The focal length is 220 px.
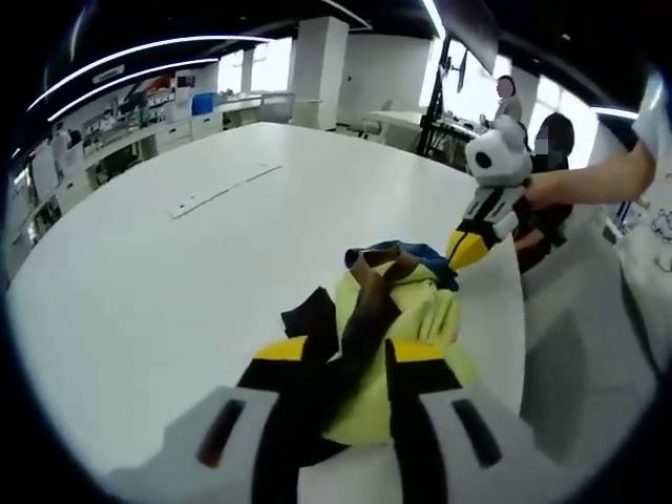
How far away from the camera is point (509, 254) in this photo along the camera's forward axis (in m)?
0.345

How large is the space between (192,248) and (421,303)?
1.001 ft

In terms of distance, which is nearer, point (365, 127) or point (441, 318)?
point (441, 318)

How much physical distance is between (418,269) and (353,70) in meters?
5.495

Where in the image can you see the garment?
(404,336)

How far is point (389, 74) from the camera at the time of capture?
12.149ft

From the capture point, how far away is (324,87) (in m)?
3.485

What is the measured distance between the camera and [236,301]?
217mm

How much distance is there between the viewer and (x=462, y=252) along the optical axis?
21.6 cm

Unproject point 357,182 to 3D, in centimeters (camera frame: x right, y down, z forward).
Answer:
(2.6, -14.0, 48.0)

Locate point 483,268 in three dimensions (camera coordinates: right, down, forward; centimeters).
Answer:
(22.2, 3.8, 30.7)

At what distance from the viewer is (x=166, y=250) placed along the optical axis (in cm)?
25.3

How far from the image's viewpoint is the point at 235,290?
0.747 feet

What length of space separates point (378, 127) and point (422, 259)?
3273 millimetres

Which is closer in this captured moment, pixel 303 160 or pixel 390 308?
pixel 390 308

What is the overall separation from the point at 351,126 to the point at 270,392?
5268mm

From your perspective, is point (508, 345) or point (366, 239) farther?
point (366, 239)

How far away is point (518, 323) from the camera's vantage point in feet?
0.738

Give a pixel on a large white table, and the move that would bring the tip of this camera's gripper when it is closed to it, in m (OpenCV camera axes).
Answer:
[189, 273], offset (-0.201, -0.013, 0.108)
